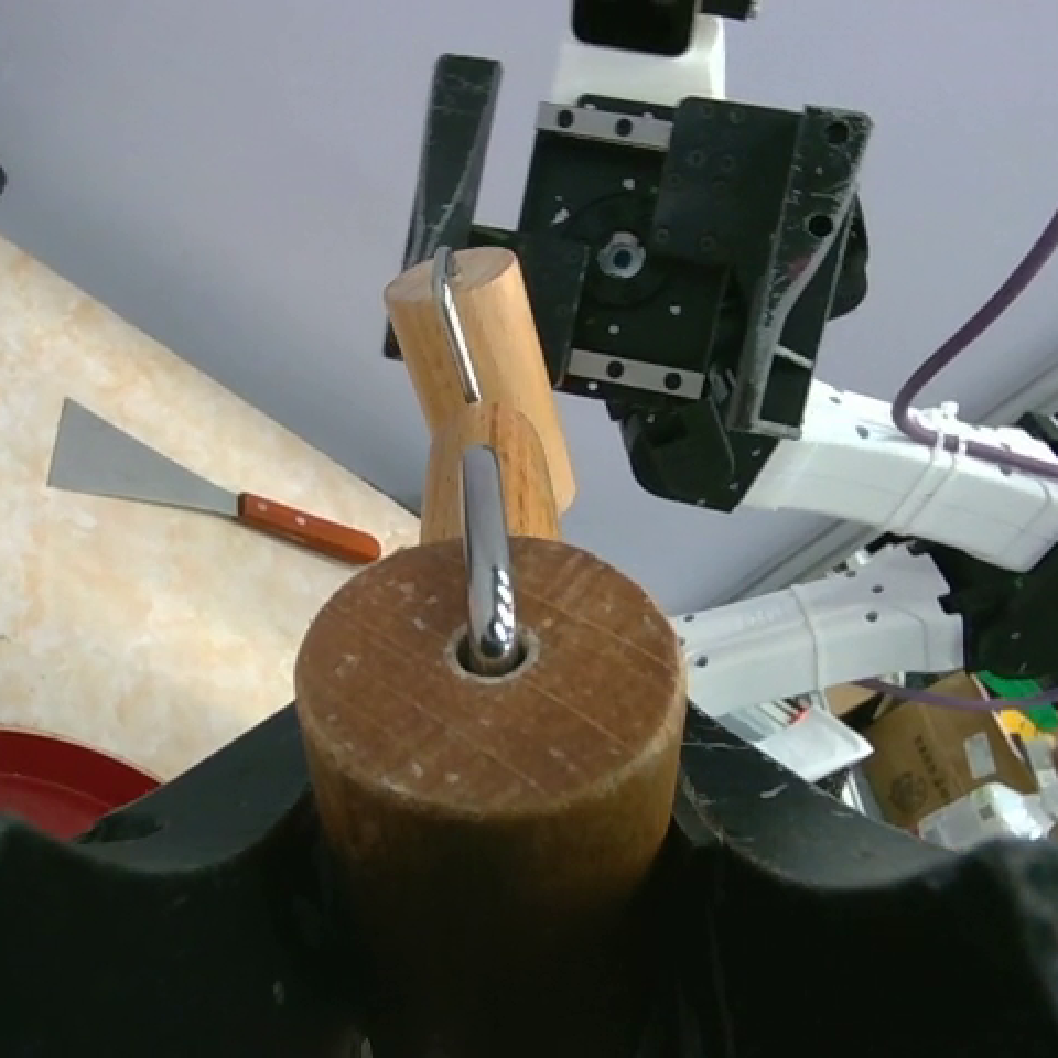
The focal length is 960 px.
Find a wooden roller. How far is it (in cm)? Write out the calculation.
Location: (492, 776)
Edge pixels: (316, 797), (671, 797)
Size in the image = 671 - 316 = 355 px
Real size: about 2.9 cm
Distance from the camera = focal length * real size / size in the image = 960 * 2.9 / 355 = 7.8 cm
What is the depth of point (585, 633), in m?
0.08
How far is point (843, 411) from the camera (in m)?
0.46
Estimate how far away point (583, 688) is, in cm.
7.9
